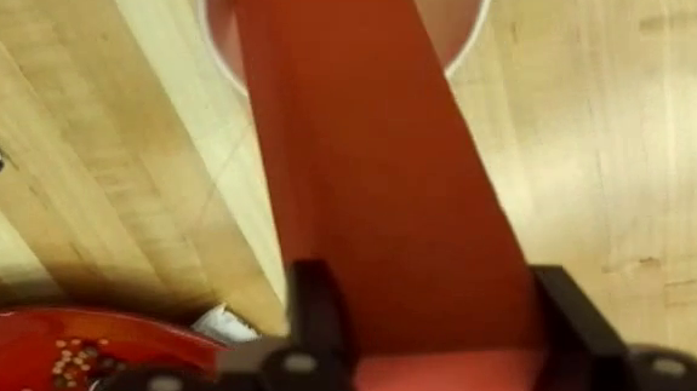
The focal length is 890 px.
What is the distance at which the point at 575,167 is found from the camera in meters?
0.398

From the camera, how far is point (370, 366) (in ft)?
0.480

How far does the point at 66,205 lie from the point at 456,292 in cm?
29.3

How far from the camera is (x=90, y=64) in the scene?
1.164ft

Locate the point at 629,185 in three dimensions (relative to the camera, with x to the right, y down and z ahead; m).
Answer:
(0.123, -0.004, 0.405)

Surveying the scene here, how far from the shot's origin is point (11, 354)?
0.475m

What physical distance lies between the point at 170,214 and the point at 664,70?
221 mm

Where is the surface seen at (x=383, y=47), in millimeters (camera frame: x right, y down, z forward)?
(8, -33, 202)

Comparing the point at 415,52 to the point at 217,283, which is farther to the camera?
the point at 217,283

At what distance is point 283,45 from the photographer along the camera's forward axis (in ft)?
0.647

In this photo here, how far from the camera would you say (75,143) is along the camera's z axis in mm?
382

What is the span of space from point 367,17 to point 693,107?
215 mm

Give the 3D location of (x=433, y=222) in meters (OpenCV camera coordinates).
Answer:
(0.016, 0.005, 0.168)

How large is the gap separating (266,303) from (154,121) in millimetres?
127

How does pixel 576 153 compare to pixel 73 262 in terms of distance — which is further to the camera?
pixel 73 262

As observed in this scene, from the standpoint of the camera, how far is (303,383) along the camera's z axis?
12.0cm

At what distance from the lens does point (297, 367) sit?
0.403ft

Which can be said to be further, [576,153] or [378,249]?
[576,153]

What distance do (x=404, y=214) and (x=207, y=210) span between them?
0.255m

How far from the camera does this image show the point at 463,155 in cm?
18.2

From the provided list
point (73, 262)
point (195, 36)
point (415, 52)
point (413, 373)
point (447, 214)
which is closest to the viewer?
point (413, 373)

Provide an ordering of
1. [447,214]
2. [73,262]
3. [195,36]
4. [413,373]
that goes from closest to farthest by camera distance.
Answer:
1. [413,373]
2. [447,214]
3. [195,36]
4. [73,262]

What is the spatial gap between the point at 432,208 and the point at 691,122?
248 mm
